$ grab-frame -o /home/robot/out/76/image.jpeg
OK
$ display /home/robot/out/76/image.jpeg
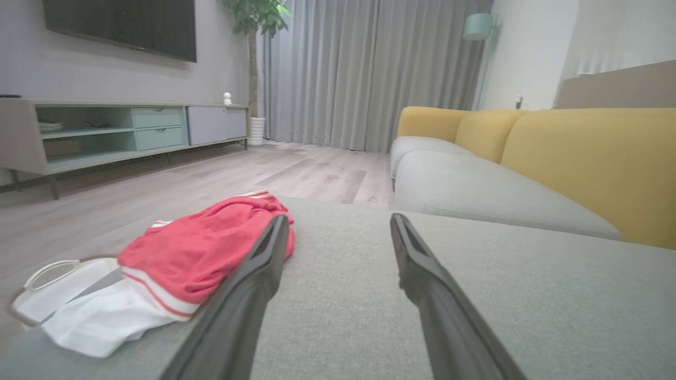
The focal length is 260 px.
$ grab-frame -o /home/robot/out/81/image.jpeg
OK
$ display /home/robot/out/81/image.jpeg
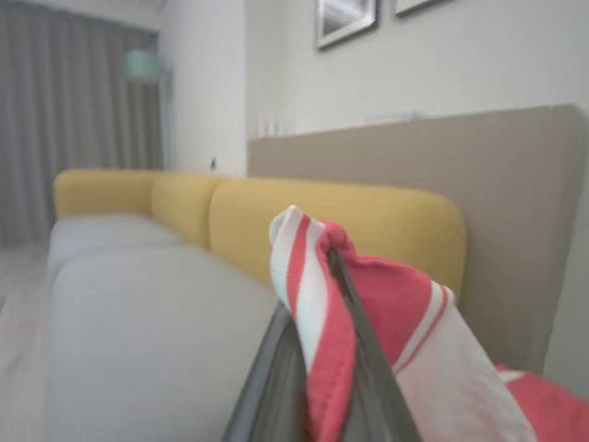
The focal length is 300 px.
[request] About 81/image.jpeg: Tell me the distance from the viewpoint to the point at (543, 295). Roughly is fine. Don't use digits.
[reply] sixty-nine centimetres
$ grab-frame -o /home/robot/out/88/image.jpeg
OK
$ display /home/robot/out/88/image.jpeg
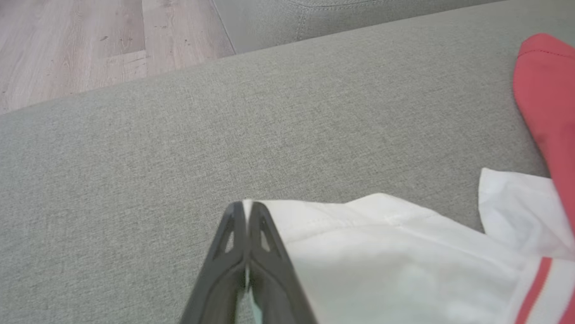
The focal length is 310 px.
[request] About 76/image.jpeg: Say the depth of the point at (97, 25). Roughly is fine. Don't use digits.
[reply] one hundred fifty-four centimetres
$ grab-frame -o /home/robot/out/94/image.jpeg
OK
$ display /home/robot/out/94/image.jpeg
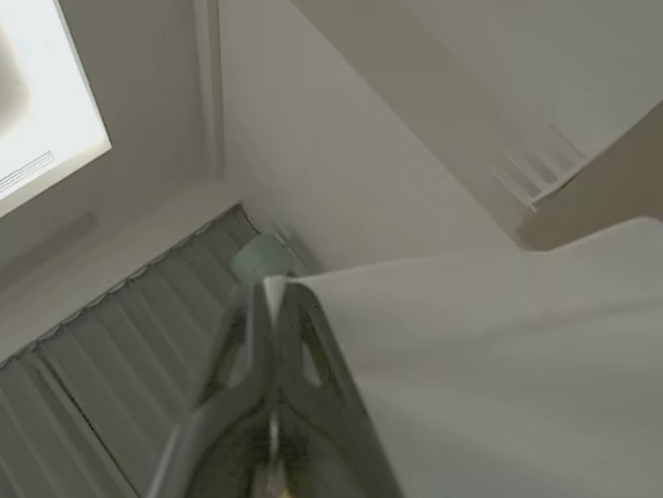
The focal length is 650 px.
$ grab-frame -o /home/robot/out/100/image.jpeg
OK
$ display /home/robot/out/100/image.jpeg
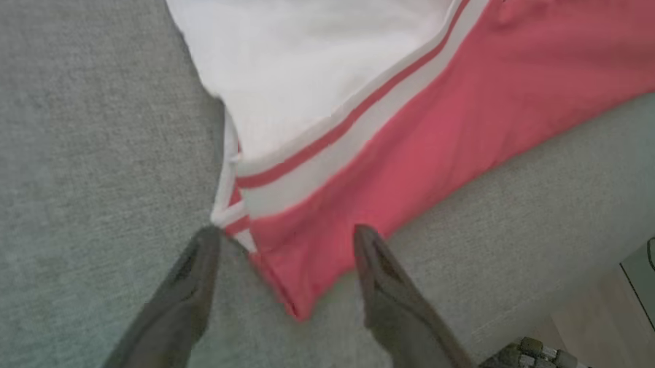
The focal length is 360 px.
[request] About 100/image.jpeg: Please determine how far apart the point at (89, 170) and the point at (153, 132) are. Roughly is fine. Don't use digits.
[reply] two centimetres
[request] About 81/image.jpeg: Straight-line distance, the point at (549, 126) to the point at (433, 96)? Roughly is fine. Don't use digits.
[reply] fifty-two centimetres
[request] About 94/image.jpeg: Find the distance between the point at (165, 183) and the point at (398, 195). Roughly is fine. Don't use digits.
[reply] one hundred seventy centimetres
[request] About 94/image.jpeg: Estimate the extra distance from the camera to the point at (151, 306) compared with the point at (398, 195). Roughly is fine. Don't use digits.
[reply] one hundred thirty-one centimetres
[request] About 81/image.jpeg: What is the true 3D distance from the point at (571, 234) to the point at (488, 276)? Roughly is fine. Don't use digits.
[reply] twenty-eight centimetres
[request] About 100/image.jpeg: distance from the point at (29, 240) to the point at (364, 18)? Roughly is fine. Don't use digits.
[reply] fourteen centimetres
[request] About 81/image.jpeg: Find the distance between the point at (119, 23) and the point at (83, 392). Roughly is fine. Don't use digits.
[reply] three hundred thirty-nine centimetres
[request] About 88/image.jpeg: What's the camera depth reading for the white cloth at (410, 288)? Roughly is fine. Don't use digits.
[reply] thirteen centimetres
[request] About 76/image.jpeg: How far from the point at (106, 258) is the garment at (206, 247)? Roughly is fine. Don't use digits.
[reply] fifty-nine centimetres
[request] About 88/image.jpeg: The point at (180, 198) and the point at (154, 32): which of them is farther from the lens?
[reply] the point at (154, 32)
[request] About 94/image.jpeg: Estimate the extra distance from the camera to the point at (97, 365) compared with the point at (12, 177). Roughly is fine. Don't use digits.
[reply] eighty-five centimetres
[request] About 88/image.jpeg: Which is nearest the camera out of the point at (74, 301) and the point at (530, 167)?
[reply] the point at (74, 301)
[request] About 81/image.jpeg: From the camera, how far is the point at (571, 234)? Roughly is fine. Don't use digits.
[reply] seventy-seven centimetres
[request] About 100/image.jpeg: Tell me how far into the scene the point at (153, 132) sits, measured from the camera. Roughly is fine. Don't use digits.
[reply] ten centimetres
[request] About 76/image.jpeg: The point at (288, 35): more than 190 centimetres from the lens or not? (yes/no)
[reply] yes
